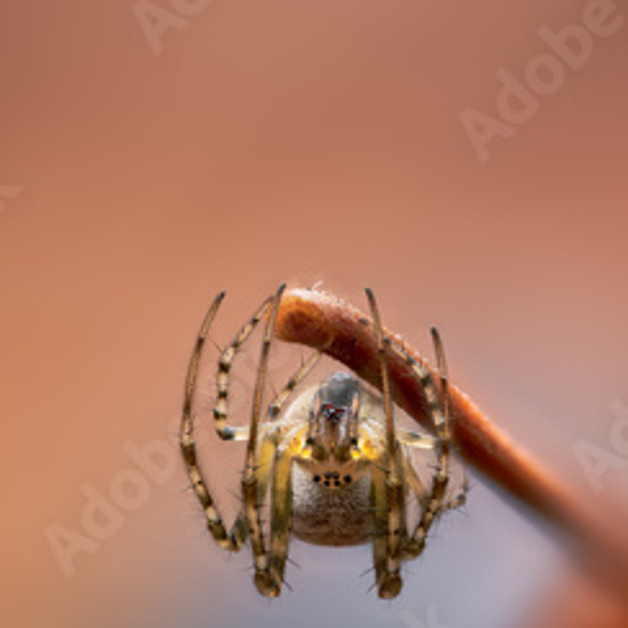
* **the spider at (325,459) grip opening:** 0.011m
